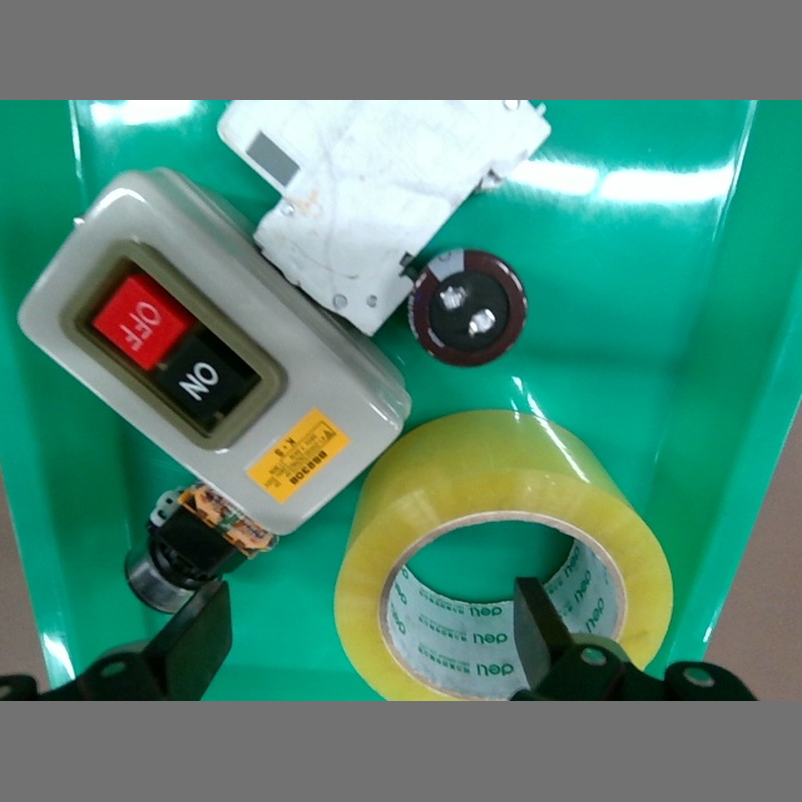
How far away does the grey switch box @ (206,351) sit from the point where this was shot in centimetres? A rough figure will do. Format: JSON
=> {"estimate_cm": 12}
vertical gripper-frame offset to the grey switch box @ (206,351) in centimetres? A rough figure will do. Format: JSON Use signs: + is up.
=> {"up_cm": 8}
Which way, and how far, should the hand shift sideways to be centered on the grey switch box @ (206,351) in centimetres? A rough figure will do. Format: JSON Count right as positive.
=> {"right_cm": -4}
